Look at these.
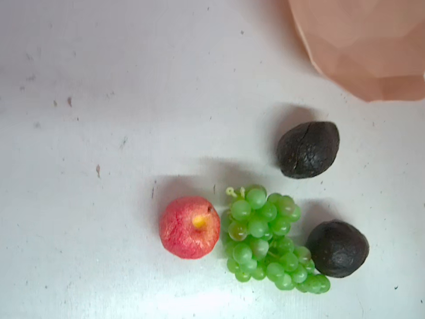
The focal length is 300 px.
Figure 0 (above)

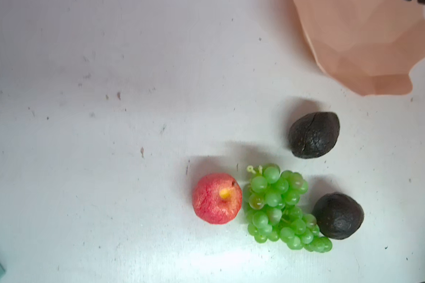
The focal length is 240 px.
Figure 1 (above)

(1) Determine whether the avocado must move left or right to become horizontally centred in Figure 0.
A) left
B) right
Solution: A
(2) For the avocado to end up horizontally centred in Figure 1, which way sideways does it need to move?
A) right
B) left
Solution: B
